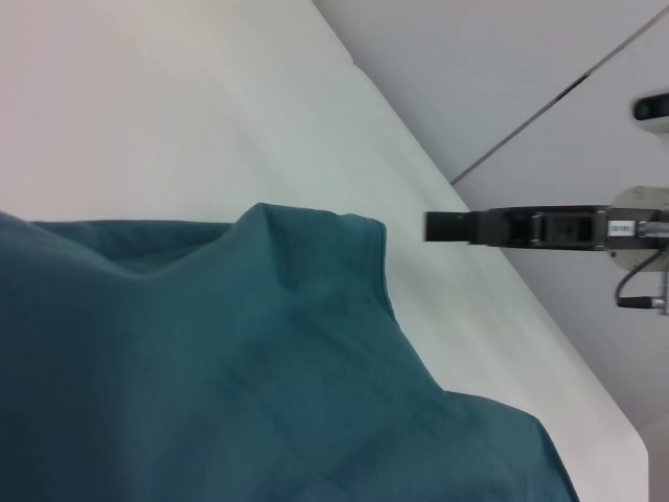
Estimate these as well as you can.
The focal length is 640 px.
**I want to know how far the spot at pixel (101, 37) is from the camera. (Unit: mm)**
380 mm

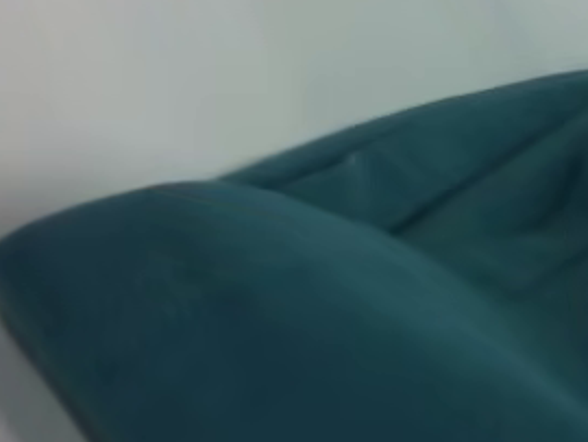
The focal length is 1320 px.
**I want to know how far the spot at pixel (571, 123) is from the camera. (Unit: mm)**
325 mm

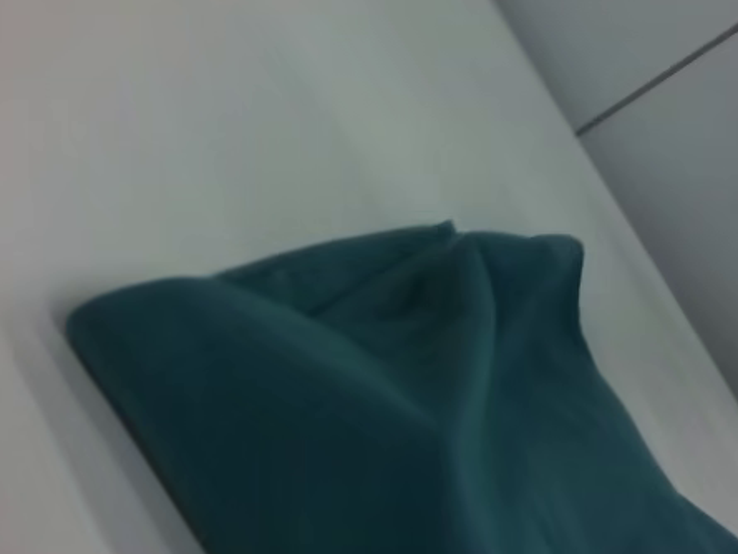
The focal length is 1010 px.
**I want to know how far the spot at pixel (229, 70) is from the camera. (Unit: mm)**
386 mm

